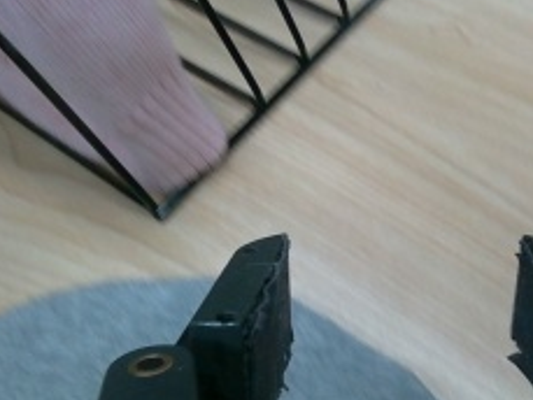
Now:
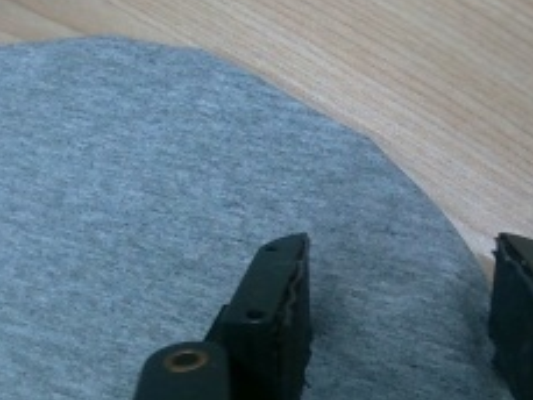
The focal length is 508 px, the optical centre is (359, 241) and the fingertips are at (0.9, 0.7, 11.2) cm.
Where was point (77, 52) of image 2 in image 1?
[195, 291]
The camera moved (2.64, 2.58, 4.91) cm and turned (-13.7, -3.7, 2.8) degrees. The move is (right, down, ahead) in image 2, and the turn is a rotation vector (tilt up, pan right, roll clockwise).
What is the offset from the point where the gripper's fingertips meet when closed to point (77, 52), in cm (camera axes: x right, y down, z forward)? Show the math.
Same point in image 1: (195, 291)
Lens distortion: small
Without the rotation = (195, 291) rotated by (13.7, 3.7, -2.8) degrees = (230, 176)
Parallax in x = 230 − 77 = 153 px
Pixels from centre = 230 − 359 = -129 px
Depth = (focal length × move right − pixels from centre × move ahead) / parallax = (508 × 2.64 − (-129) × 4.91) / 153 = (1341.12 − (-633.39)) / 153 = 1974.51 / 153 = 12.9 cm
Right of the camera = (x − centre x) × depth / focal length = (77 − 359) × 12.9 / 508 = -7.2 cm
Down from the camera = (y − centre y) × depth / focal length = (52 − 241) × 12.9 / 508 = -4.8 cm
From the fingertips = (right, down, depth) − fingertips = (-7.2, -4.8, 12.9) − (0.9, 0.7, 11.2) = (-8.1, -5.5, 1.7) cm
Is that point where the fingertips would close? no
